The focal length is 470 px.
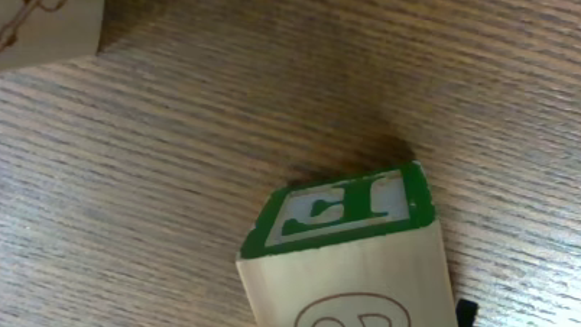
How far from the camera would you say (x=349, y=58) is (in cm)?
8.8

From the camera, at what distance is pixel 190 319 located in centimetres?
11.4

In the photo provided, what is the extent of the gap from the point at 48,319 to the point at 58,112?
55 millimetres

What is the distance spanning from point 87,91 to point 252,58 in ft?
0.12

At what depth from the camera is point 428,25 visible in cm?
8.3

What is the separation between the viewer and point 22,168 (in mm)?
110

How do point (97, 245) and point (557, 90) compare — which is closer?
point (557, 90)

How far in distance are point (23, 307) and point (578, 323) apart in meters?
0.13

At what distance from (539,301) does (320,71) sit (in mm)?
67

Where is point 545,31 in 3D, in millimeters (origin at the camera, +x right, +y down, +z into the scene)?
(45, -23, 80)

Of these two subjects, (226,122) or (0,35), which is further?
(226,122)

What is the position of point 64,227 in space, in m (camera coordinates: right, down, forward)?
(-0.052, 0.015, 0.113)

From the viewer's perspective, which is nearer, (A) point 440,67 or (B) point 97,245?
(A) point 440,67

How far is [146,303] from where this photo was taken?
0.12 metres

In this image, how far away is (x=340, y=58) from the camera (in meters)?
0.09

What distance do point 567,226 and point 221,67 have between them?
76mm

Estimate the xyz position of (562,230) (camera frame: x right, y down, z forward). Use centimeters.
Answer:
(5.5, 1.4, 8.9)

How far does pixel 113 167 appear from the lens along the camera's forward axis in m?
0.11

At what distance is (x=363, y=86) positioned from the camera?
0.292 ft

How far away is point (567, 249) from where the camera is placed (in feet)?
0.30
